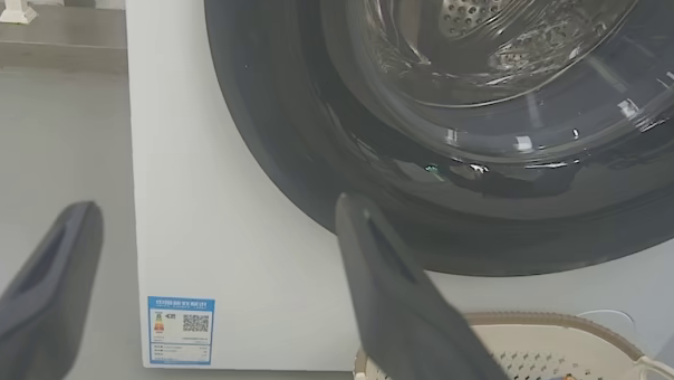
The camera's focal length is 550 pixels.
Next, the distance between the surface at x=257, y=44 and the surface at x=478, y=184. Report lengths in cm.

22

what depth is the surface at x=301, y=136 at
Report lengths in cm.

41

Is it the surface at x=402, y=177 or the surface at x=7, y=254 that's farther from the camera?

surface at x=7, y=254

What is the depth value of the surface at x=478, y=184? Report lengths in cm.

47

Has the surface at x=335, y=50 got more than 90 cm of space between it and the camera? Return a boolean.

false

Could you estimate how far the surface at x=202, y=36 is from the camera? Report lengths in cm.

37

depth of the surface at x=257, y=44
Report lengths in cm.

36

